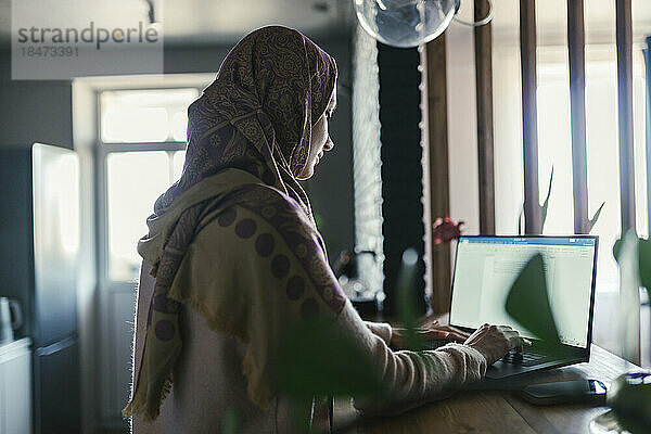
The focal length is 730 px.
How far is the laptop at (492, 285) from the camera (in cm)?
145.0
